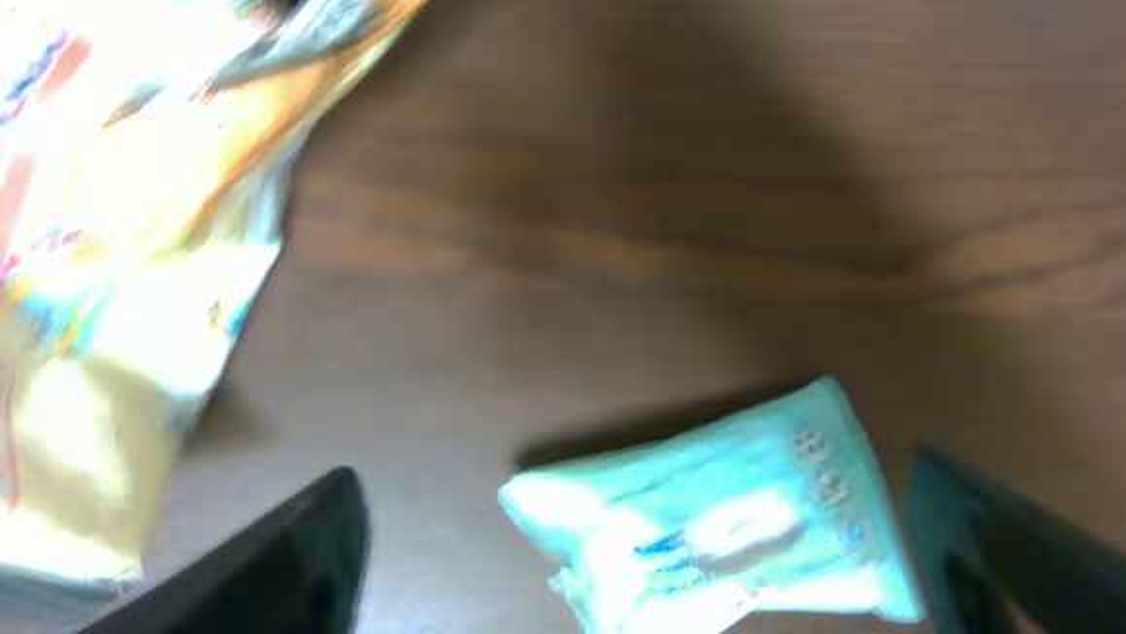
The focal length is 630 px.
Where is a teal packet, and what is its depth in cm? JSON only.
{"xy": [703, 528], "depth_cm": 21.0}
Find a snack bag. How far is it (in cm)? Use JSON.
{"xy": [197, 39], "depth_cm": 14.6}
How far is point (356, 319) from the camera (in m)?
0.212
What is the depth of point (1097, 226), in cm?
28.9
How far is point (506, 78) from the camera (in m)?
0.234
